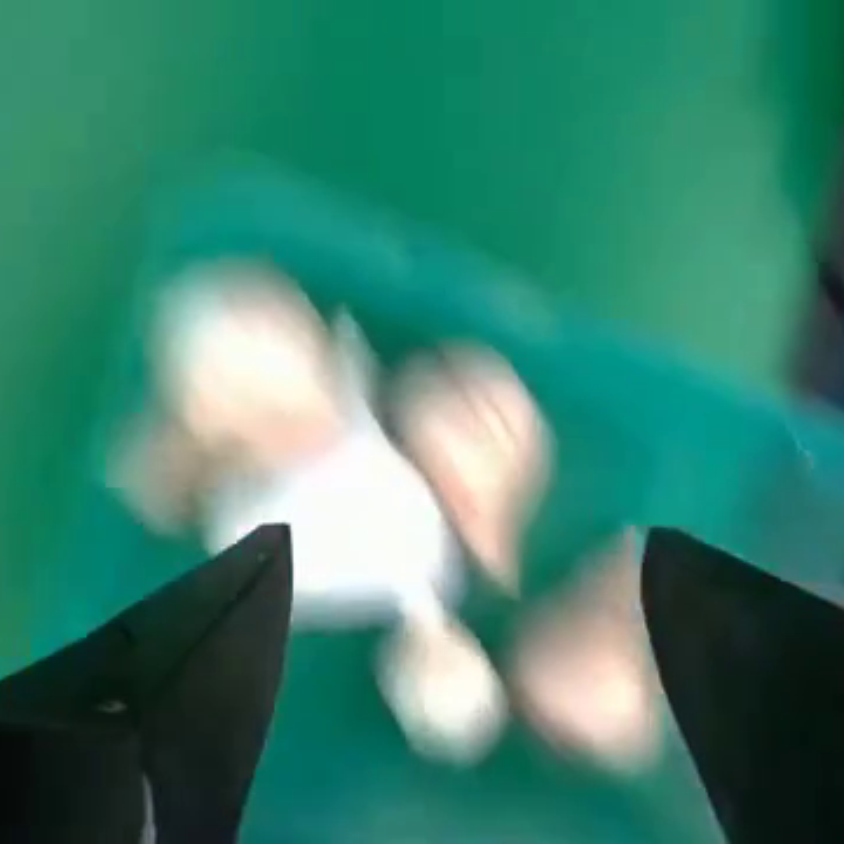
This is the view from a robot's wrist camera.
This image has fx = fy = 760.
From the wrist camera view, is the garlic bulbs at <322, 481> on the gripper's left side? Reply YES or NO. YES
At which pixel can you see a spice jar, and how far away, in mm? I'd need a view that shows the spice jar, and this one doesn't.
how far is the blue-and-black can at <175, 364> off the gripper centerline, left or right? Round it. I don't see any blue-and-black can in this image.
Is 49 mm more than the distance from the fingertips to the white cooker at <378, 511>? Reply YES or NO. This photo doesn't show any white cooker.
